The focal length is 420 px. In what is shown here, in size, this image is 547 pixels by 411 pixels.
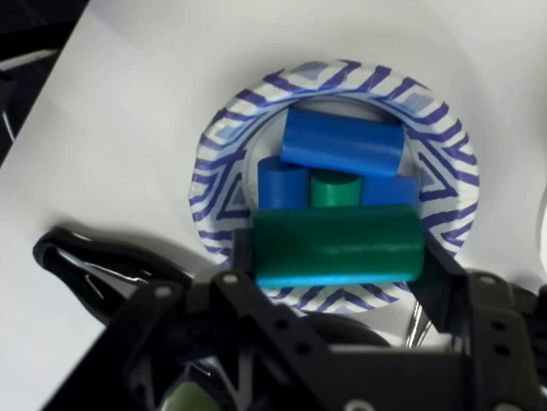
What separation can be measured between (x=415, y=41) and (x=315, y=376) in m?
0.19

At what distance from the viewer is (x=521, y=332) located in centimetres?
9.6

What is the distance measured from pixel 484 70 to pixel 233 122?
0.13 meters

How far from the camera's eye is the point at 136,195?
0.28 meters

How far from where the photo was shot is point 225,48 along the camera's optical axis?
0.735 feet

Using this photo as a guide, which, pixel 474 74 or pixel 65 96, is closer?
pixel 474 74

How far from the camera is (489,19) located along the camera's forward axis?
0.21m

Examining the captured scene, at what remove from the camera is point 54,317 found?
342mm

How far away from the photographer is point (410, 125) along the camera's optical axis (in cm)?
22.1

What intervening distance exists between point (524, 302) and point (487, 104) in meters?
0.14

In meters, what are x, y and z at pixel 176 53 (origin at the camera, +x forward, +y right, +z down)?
(0.227, -0.053, -0.082)

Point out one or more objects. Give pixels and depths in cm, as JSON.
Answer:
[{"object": "blue-and-white patterned bowl", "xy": [446, 149], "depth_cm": 21.1}, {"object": "dark green cylindrical block", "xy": [335, 236], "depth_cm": 15.9}, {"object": "lighter green block", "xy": [335, 190], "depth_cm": 22.6}]

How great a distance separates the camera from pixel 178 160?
260 millimetres

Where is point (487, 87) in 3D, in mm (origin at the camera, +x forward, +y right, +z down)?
(225, 111, -61)

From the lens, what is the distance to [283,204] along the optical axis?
0.23 m

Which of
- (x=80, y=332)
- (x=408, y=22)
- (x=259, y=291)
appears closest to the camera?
(x=259, y=291)

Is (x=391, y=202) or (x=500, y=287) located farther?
(x=391, y=202)

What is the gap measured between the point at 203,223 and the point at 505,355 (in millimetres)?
169
